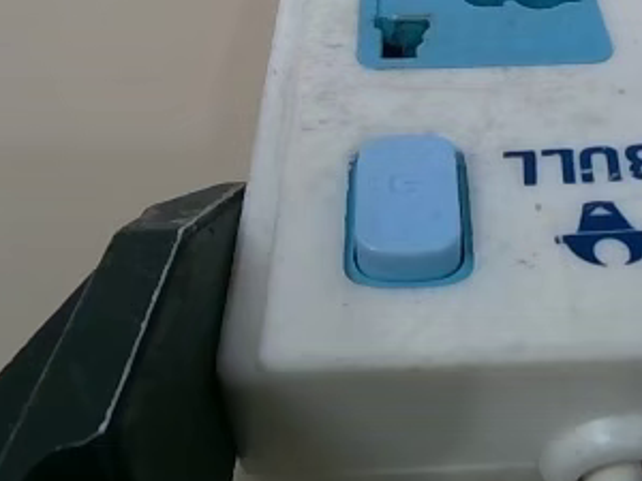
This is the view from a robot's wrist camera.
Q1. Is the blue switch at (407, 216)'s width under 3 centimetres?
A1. yes

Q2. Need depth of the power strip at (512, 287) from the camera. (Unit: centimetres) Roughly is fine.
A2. 8

